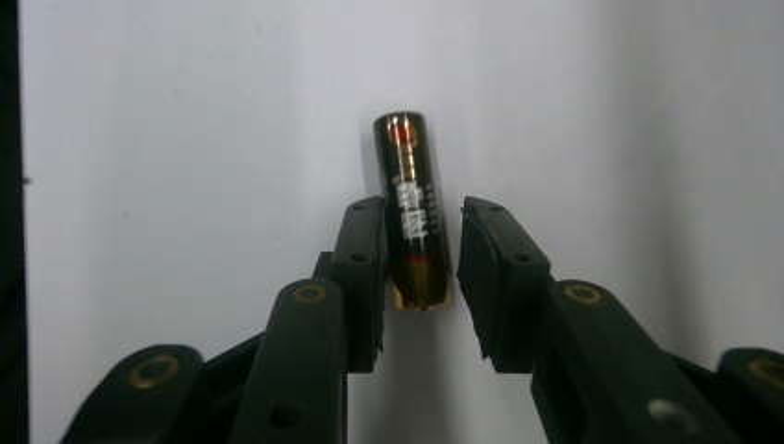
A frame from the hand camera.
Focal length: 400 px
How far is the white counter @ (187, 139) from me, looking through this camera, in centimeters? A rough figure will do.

12 centimeters

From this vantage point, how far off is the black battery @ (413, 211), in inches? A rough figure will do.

4 inches

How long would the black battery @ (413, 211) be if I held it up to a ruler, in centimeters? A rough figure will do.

5 centimeters

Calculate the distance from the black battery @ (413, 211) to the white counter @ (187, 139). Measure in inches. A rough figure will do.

3 inches

